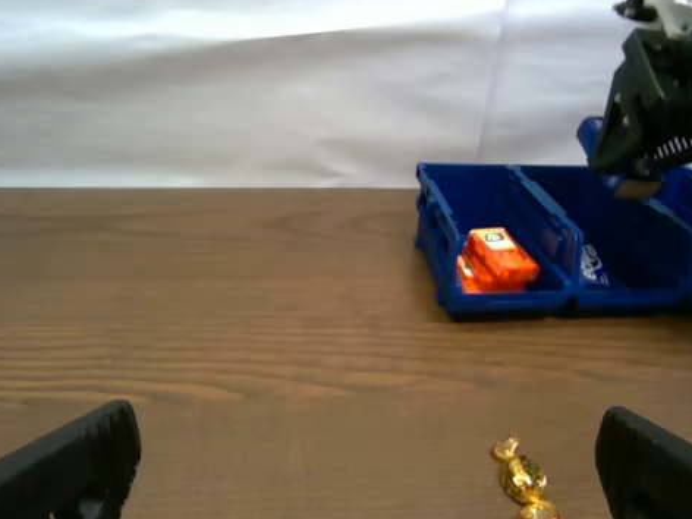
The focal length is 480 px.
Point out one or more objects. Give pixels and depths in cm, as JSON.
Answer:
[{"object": "bright white backdrop", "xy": [192, 82], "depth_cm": 53.6}]

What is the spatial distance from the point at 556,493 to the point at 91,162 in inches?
22.94

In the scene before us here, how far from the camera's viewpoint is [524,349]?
1.194 feet

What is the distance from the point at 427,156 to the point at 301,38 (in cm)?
20.1

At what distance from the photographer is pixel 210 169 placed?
0.587 metres

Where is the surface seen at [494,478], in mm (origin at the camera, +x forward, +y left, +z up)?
(270, -86, -126)

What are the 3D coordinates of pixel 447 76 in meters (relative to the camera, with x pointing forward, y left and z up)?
(0.541, -0.117, 0.209)

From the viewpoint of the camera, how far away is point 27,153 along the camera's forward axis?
564mm

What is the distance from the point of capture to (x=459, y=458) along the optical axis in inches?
11.09

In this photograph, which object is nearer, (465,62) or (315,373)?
(315,373)

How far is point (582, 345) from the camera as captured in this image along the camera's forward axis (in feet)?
1.210

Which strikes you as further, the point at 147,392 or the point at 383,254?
the point at 383,254

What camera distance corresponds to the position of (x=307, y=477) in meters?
0.269

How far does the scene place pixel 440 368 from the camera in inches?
13.57

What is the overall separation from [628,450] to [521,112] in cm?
55.6

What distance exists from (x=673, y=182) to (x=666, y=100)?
25.8 centimetres

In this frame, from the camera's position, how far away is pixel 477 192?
1.578ft

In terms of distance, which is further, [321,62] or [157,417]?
[321,62]
